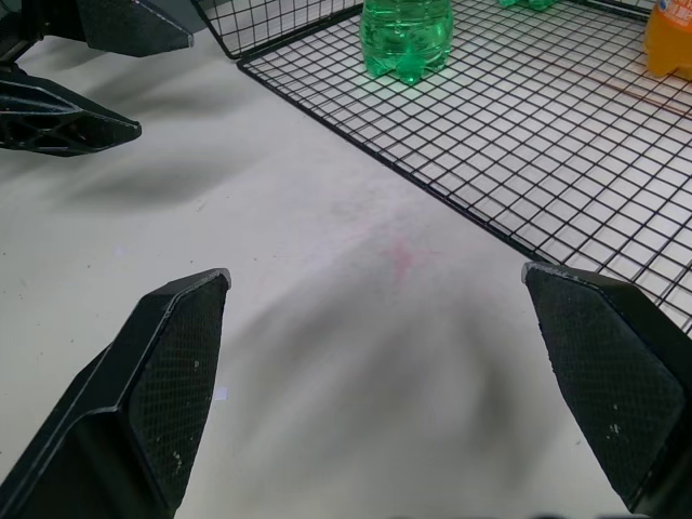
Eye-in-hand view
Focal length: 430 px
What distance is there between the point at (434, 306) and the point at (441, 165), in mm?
91
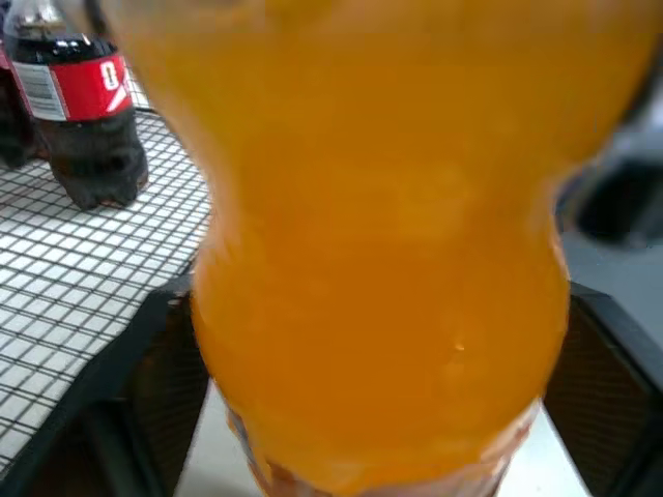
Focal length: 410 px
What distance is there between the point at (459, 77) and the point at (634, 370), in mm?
50
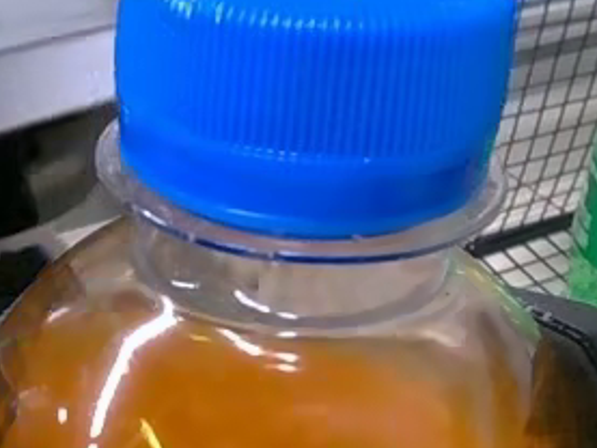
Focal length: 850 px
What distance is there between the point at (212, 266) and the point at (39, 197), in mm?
45
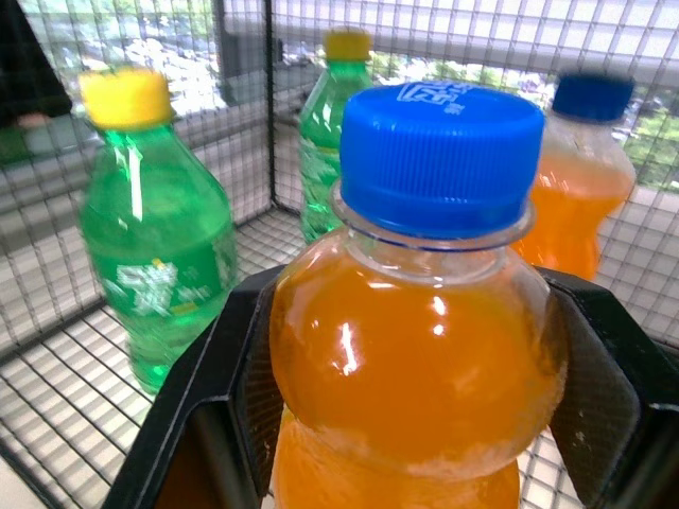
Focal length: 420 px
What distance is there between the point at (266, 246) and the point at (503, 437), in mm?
300
